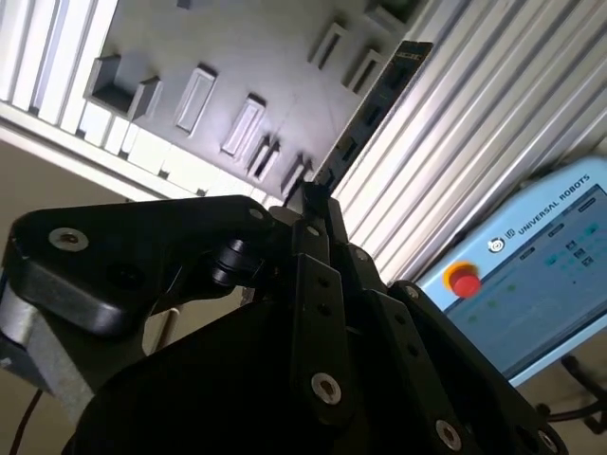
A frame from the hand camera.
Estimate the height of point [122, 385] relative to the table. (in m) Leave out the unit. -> 0.309
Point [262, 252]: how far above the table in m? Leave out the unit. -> 0.258
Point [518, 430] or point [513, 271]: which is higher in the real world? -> point [518, 430]
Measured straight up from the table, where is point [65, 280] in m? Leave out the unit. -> 0.295
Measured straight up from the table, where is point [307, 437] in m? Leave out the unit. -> 0.314
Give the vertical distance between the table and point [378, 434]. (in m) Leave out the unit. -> 0.308
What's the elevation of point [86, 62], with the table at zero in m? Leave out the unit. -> 0.000
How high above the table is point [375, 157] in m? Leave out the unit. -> 0.000
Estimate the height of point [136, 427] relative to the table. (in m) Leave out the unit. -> 0.315
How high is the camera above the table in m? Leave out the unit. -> 0.349
